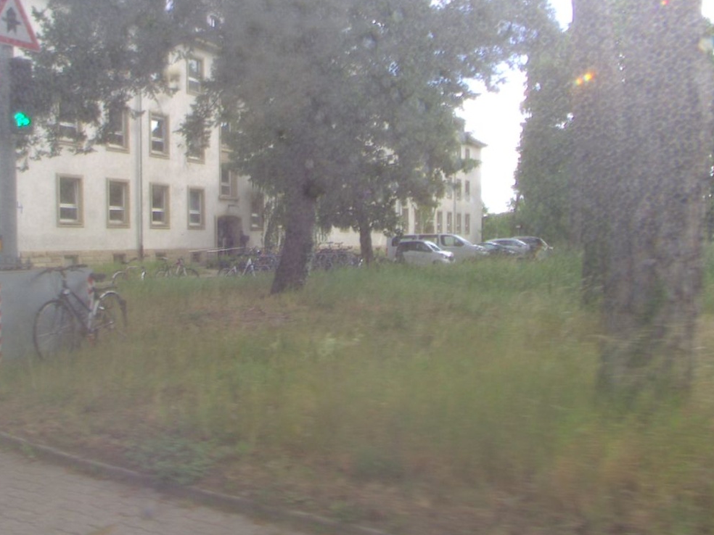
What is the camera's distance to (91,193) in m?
30.9

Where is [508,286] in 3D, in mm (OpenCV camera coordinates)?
(3094, 378, 15622)

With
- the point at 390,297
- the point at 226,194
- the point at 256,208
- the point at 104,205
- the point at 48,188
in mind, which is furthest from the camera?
the point at 256,208

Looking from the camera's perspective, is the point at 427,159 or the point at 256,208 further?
the point at 256,208

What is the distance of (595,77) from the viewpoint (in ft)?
28.2

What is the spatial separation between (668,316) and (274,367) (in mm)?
3012

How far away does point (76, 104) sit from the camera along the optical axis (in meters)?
12.6

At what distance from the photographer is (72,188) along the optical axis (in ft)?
102

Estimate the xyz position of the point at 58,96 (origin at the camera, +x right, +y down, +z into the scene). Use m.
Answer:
(-5.51, -3.03, 12.45)

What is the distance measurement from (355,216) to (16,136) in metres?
20.6

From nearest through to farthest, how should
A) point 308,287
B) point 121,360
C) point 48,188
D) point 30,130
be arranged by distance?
1. point 121,360
2. point 30,130
3. point 308,287
4. point 48,188

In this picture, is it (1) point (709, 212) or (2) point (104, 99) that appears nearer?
(1) point (709, 212)

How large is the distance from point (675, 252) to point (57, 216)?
28.8m

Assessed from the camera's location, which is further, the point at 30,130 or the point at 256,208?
the point at 256,208

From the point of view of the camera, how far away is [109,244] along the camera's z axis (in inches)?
1261

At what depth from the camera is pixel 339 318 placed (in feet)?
36.8

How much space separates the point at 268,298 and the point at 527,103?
40277 millimetres

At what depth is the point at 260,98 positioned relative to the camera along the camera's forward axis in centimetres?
789

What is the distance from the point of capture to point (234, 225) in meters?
41.6

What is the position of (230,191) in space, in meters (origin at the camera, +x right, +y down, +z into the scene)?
(-7.50, -4.27, 41.11)

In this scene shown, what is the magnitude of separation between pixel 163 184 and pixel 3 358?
29350 mm

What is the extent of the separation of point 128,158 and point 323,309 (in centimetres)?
2344

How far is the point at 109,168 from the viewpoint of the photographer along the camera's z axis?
105ft
